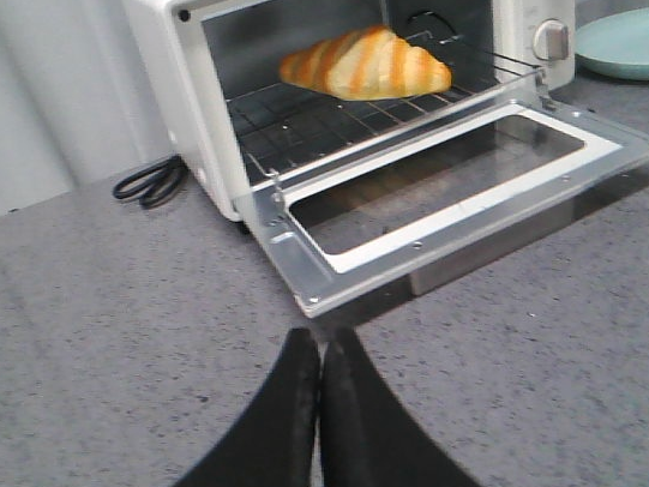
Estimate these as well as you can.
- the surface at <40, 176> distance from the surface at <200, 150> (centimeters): 30
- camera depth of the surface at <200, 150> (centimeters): 45
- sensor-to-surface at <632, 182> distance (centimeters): 45
